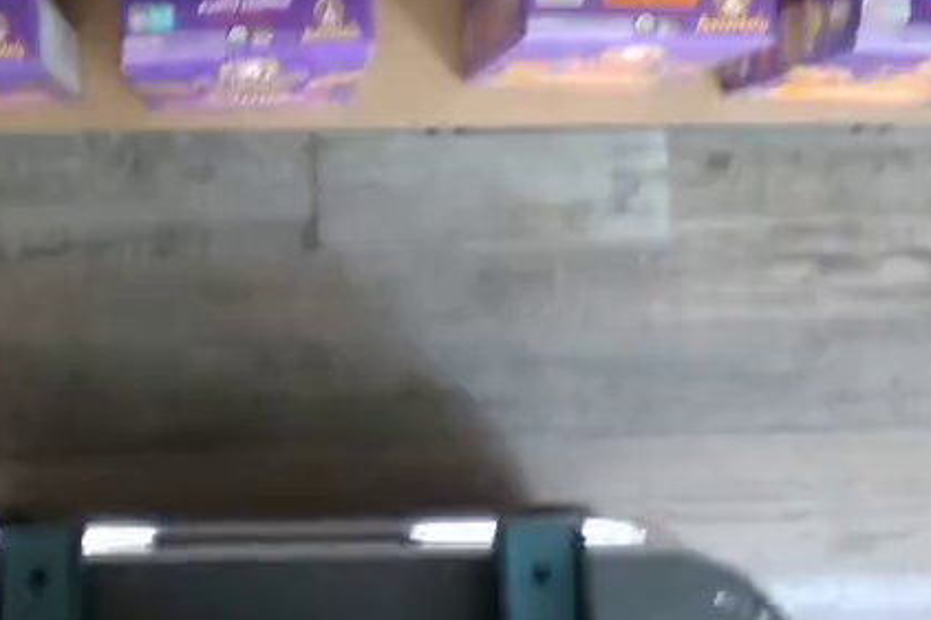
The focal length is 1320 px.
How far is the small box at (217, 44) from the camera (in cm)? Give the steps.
Actual span ≈ 13.8 cm
Opposite edges: (121, 50), (374, 36)
Span in the image = sqrt((374 - 121)^2 + (50 - 36)^2) = 253 px
Depth = focal length * actual span / span in the image = 1320 * 13.8 / 253 = 72.0 cm
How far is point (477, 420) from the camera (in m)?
0.985
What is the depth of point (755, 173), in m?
1.000
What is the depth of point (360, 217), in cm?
99.4
